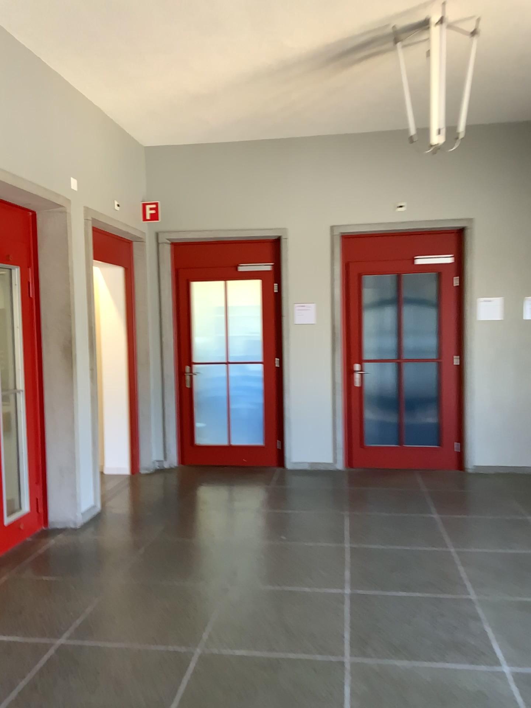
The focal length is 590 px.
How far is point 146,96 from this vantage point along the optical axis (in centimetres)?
481

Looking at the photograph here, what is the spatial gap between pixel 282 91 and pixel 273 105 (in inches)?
13.2

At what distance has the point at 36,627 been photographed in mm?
2926

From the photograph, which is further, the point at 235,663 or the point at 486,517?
the point at 486,517

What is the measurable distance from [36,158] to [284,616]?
3.23 metres

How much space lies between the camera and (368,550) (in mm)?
3826

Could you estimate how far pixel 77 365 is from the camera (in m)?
4.45

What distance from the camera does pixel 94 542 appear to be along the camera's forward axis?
13.4ft

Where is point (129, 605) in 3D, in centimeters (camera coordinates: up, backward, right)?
(-139, -315, -72)

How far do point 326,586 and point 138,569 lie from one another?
115 cm

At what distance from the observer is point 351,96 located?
4793 millimetres

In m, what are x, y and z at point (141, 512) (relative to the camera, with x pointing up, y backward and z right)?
(-1.32, -4.70, -0.98)

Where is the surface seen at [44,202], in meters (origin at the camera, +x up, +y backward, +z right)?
(1.03, -4.19, -1.56)

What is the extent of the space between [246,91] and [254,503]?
10.9ft

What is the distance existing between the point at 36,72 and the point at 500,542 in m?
4.41

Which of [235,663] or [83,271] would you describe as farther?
[83,271]

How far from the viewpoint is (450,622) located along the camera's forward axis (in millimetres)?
2924

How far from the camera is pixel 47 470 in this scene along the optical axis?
4.39 metres

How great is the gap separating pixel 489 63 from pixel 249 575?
3847 mm

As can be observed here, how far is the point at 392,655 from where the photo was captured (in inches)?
104
